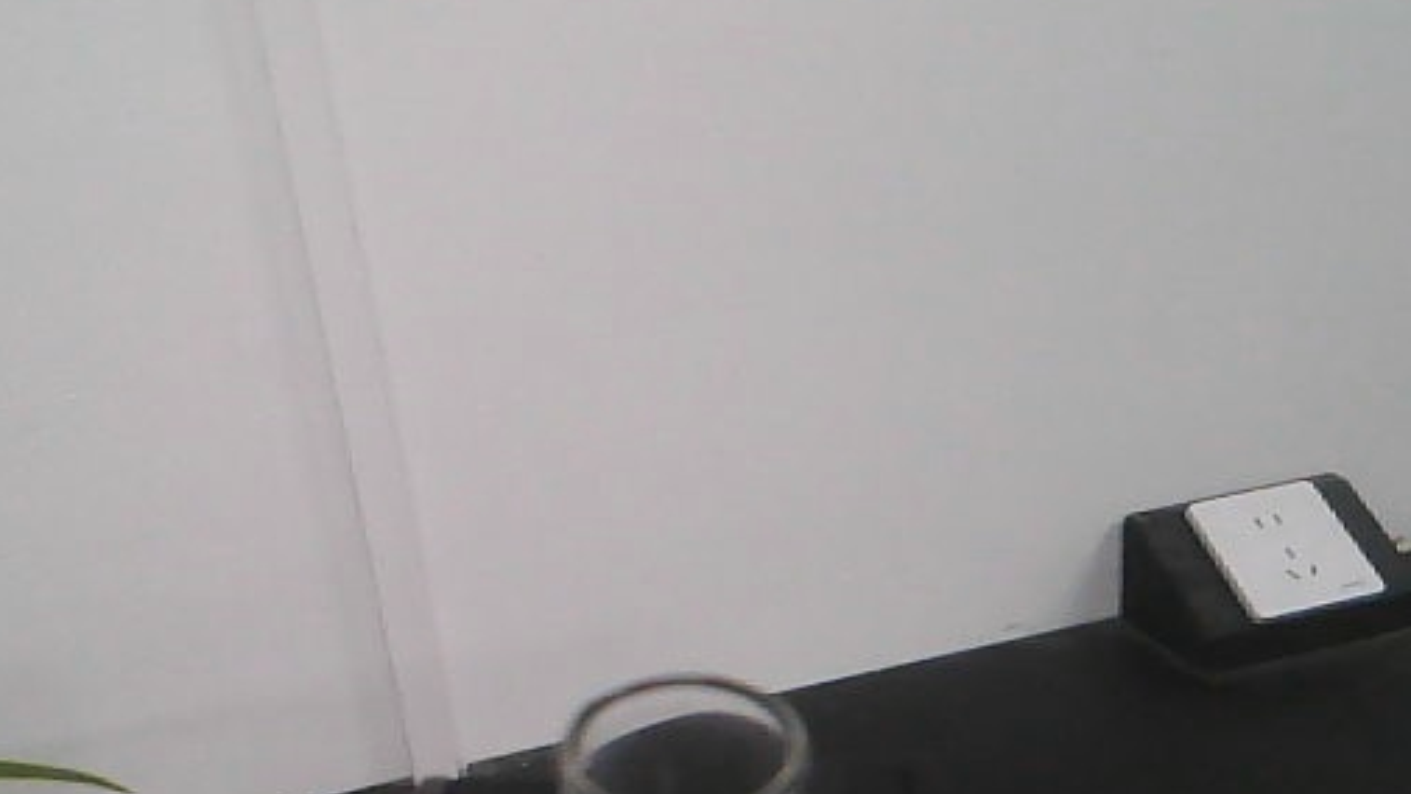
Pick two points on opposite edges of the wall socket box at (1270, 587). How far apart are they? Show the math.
Actual size ≈ 10.9 cm
Edges: (1250, 489), (1284, 656)
Apparent size = sqrt((1284 - 1250)^2 + (656 - 489)^2) = 170 px
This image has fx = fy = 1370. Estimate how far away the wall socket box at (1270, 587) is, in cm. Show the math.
Depth = focal length * actual size / apparent size = 1370 * 10.9 / 170 = 87.8 cm
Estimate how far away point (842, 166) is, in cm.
73.3
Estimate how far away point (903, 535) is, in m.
0.818
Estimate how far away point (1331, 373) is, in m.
0.858
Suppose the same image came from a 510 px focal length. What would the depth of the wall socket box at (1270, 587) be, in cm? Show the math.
Depth = focal length * actual size / apparent size = 510 * 10.9 / 170 = 32.7 cm
